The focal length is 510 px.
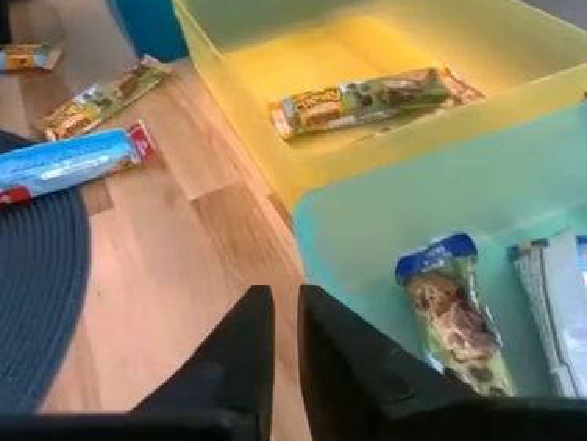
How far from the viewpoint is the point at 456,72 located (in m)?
0.39

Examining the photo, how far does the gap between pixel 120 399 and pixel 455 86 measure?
29.7 cm

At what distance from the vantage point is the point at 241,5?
42.6 centimetres

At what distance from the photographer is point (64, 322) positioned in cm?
25.3

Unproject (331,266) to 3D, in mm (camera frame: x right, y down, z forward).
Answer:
(18, 22, 249)

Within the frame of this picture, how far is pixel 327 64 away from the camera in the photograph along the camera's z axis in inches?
16.49

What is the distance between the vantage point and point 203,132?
0.37m

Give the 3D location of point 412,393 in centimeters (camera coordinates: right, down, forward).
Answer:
(1.4, 2.1, 6.3)

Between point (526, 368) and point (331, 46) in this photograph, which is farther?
point (331, 46)

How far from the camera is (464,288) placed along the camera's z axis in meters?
0.23

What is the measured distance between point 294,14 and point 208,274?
11.18 inches

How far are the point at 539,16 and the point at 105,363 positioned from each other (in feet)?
1.04

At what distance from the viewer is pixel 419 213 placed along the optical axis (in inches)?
10.05

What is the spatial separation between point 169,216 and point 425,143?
0.15 meters

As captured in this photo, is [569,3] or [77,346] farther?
[569,3]

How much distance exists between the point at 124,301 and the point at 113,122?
177mm

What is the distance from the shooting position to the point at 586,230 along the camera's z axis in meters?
0.28

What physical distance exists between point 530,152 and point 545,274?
2.44 inches

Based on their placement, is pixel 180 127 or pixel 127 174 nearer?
pixel 127 174

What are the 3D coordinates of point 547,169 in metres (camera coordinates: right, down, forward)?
(0.128, -0.026, 0.272)

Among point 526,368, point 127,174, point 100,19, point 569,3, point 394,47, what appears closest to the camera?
point 526,368

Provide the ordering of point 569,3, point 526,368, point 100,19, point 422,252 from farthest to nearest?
point 569,3, point 100,19, point 422,252, point 526,368

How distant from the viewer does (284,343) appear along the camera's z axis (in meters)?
0.24
